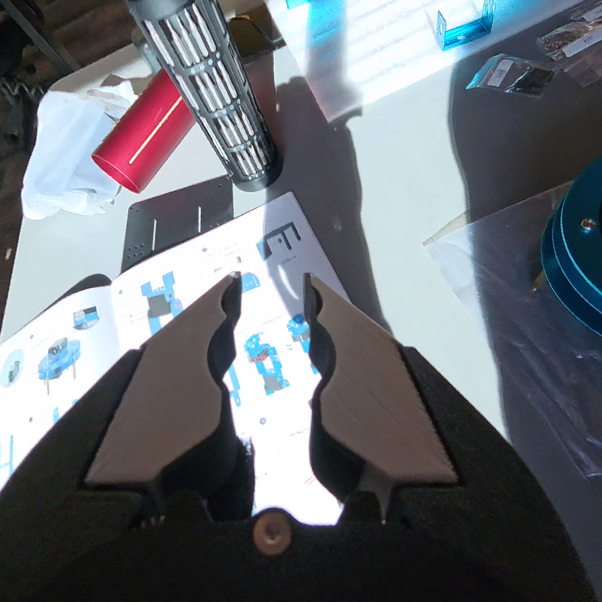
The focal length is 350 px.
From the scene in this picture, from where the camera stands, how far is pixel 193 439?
0.067 metres

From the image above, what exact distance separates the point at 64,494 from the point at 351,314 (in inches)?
3.24

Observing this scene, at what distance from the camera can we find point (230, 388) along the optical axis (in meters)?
0.274

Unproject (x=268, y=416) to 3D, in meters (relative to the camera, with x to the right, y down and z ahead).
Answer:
(-0.026, 0.088, 0.259)

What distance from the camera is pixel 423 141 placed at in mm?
327

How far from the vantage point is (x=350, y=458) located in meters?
0.067

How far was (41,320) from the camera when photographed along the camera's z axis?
34.2 centimetres

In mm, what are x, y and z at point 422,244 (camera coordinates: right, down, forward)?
(95, -45, 288)

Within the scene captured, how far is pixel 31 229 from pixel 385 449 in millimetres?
522

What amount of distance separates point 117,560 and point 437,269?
0.271 m

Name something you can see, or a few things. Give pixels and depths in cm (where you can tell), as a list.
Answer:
- open instruction booklet [66, 344]: 31.7 cm
- white plastic bag [66, 156]: 37.1 cm
- red tube [142, 138]: 35.9 cm
- tall black mesh cylinder [204, 76]
- black plate [177, 219]: 36.5 cm
- clear plastic sheet [535, 366]

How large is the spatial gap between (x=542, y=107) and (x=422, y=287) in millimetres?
189

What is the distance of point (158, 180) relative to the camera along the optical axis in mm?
398

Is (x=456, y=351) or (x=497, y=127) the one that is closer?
(x=456, y=351)

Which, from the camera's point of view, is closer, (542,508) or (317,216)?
(542,508)

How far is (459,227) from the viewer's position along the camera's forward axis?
286mm

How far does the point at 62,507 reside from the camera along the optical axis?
5.4 centimetres

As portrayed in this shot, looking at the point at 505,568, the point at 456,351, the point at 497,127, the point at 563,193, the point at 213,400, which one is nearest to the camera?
the point at 505,568
